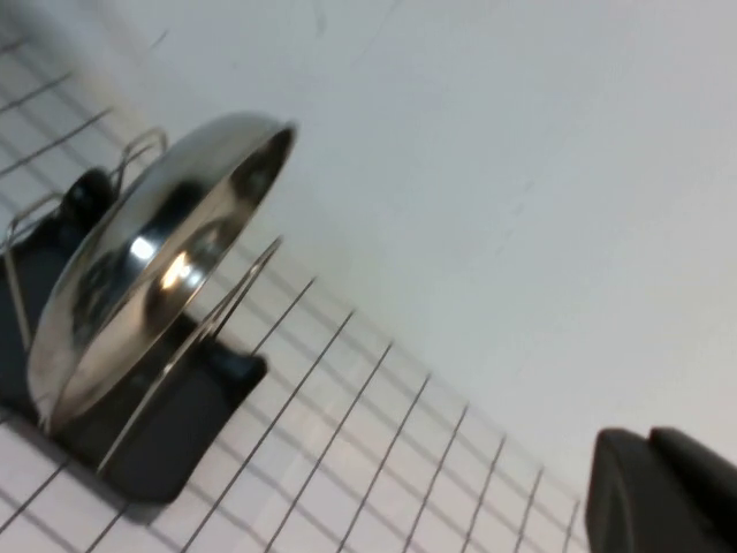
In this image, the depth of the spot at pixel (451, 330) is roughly 64.7 cm.
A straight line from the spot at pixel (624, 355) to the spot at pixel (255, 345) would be 31.2 cm long.
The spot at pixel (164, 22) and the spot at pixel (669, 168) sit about 41.2 cm from each other.
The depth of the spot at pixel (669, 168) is 48.1 cm.
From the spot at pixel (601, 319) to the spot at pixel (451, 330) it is 13.4 cm.
